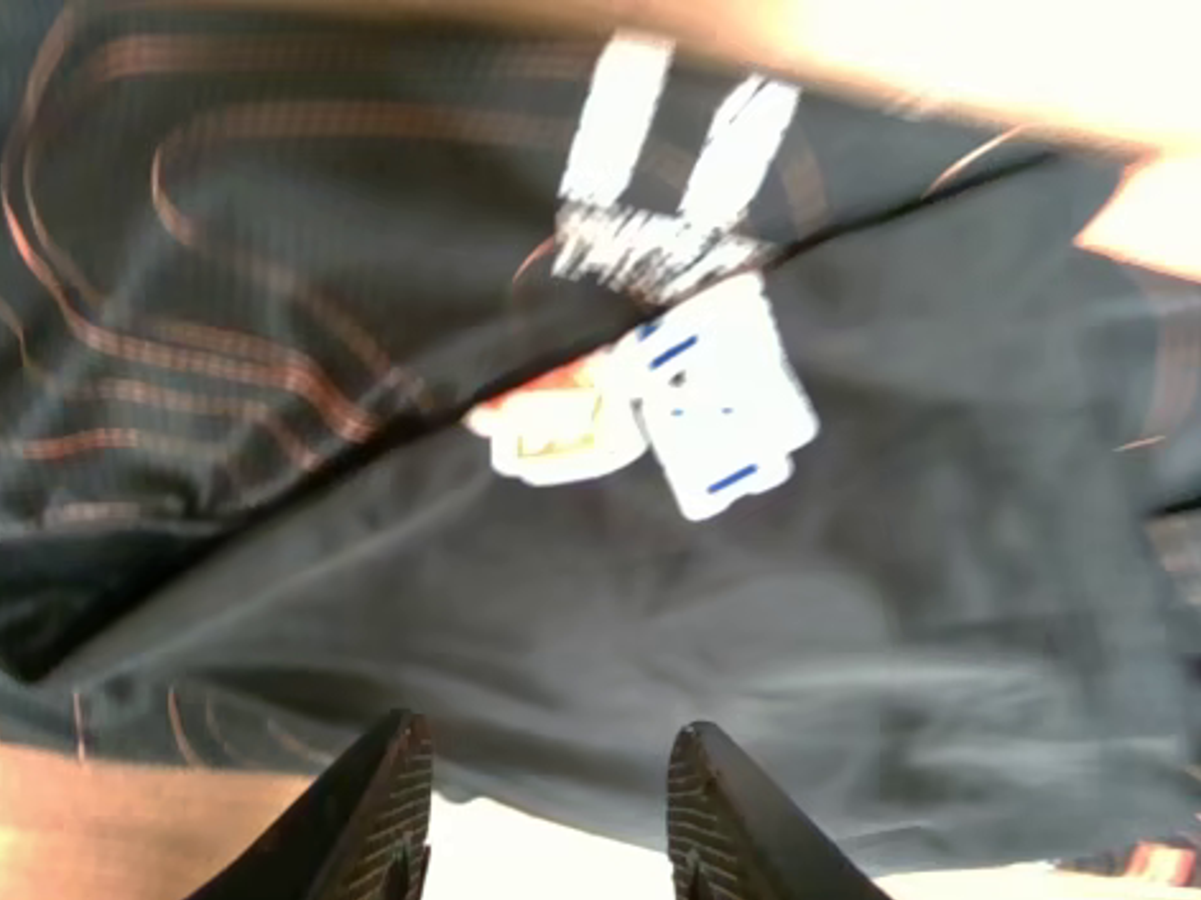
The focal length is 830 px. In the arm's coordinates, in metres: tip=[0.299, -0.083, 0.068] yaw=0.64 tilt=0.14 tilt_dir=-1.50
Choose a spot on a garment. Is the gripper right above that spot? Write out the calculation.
Garment: pixel (149, 233)
Going straight down, the gripper lands at: (582, 424)
Gap right in the image: about -0.078 m
Gap up in the image: about 0.034 m
Image right, in the arm's axes = (cos(yaw), sin(yaw)) = (cos(0.64), sin(0.64)) = (0.802, 0.597)
Image up, in the arm's axes = (-sin(yaw), cos(yaw)) = (-0.597, 0.802)
Move = gap right * image right + gap up * image up = -0.078 * (0.802, 0.597) + 0.034 * (-0.597, 0.802) = (-0.083, -0.019) m
Goal = tip + move = (0.299, -0.083) + (-0.083, -0.019) = (0.216, -0.102) m
Length of the move = sqrt((-0.083)^2 + (-0.019)^2) = 0.085 m
Lined up (within 0.02 m)? 0.085 >= 0.02, so no
